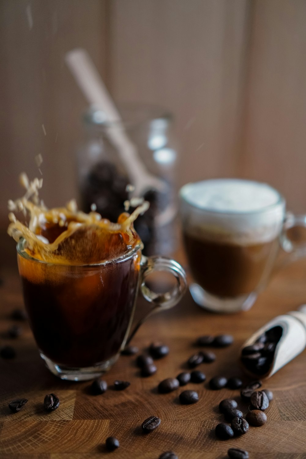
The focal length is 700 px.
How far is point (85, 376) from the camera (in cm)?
45.4
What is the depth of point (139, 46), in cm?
74.9
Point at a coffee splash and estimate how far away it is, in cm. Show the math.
Position in the image: (69, 230)
Endpoints: (9, 217), (138, 244)
Size in pixels = √((138 − 9)² + (244 − 217)²) = 132 px
Actual size ≈ 8.2 cm
Depth = focal length × actual size / size in pixels = 700 × 8.2 / 132 = 43.5 cm
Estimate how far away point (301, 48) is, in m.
0.72
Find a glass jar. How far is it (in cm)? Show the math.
Position in the image: (116, 177)
Endpoints: (119, 105), (157, 252)
Size in pixels = √((157 − 119)² + (252 − 105)²) = 152 px
Actual size ≈ 13.3 cm
Depth = focal length × actual size / size in pixels = 700 × 13.3 / 152 = 61.2 cm
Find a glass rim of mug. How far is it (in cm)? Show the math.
Position in the image: (70, 265)
Endpoints: (17, 253), (141, 249)
Size in pixels = √((141 − 17)² + (253 − 249)²) = 124 px
Actual size ≈ 7.6 cm
Depth = focal length × actual size / size in pixels = 700 × 7.6 / 124 = 42.9 cm
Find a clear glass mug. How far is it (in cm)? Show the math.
Position in the image: (90, 307)
Endpoints: (33, 331), (183, 270)
Size in pixels = √((183 − 33)² + (331 − 270)²) = 162 px
Actual size ≈ 10.0 cm
Depth = focal length × actual size / size in pixels = 700 × 10.0 / 162 = 43.2 cm
